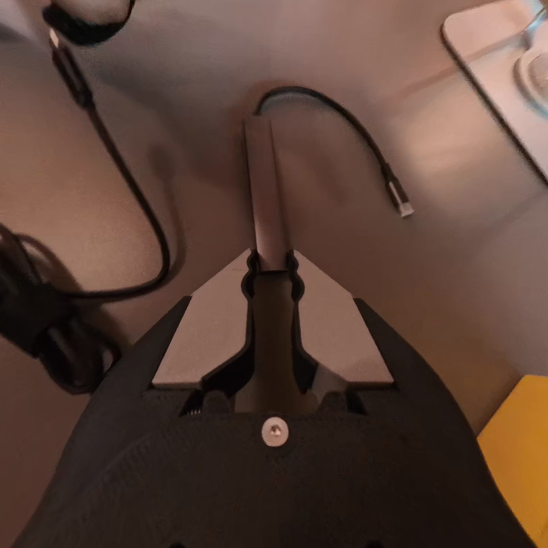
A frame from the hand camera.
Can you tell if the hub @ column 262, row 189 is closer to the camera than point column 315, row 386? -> no
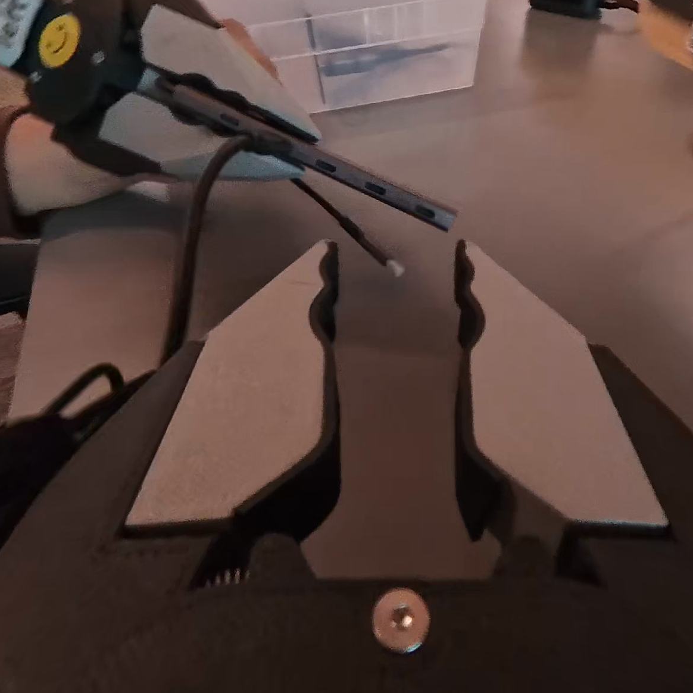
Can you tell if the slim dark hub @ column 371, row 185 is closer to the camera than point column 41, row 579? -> no
